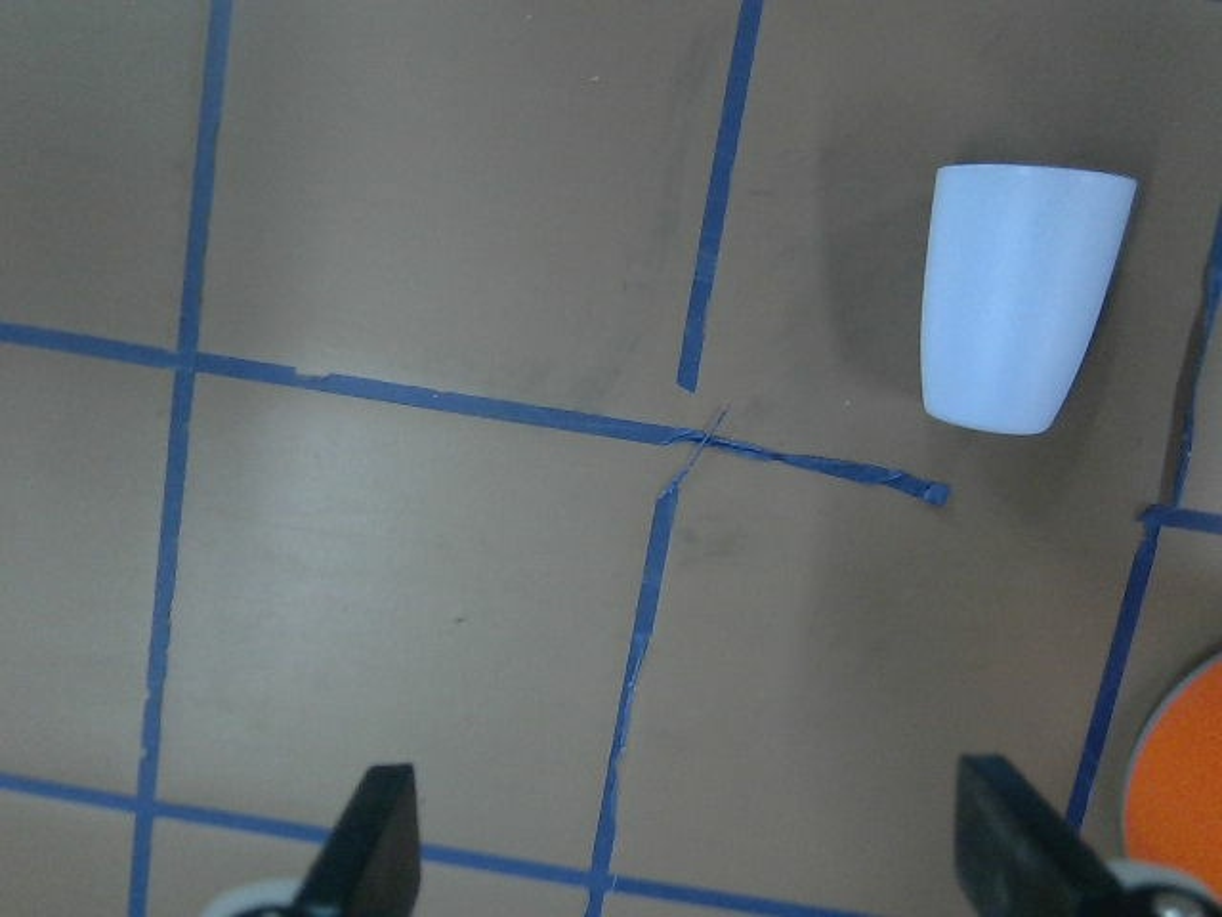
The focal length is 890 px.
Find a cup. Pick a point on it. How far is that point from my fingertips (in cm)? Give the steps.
Where the fingertips would meet: pixel (680, 778), depth ≈ 16.0 cm
Cup: pixel (1024, 237), depth ≈ 35.9 cm
Ahead = object depth − fingertip depth = 35.9 − 16.0 = 19.9 cm
Right of the fingertips ≈ 15.4 cm
Down from the fingertips ≈ -14.7 cm
Total distance = √(ahead² + right² + down²) = √(19.9² + 15.4² + (-14.7)²) = 29.1 cm
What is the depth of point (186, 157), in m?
0.429
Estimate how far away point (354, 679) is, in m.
0.467
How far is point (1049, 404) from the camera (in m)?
0.381
